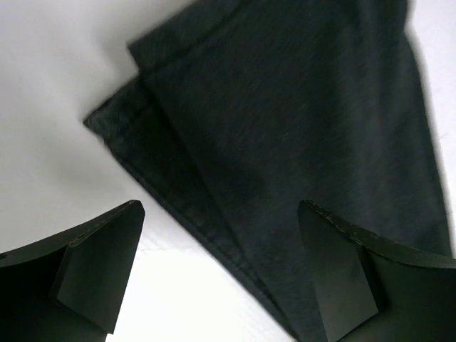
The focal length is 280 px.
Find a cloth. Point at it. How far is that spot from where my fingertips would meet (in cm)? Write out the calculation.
Where the fingertips would meet: pixel (218, 205), depth: about 14.9 cm
Cloth: pixel (261, 106), depth: about 17.4 cm
Ahead = object depth - fingertip depth = 17.4 - 14.9 = 2.5 cm
Right of the fingertips: about 2.6 cm
Down from the fingertips: about -5.9 cm
Distance = sqrt(ahead^2 + right^2 + down^2) = sqrt(2.5^2 + 2.6^2 + (-5.9)^2) = 6.9 cm
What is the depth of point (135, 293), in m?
0.185
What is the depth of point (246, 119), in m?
0.173
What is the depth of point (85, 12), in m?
0.138
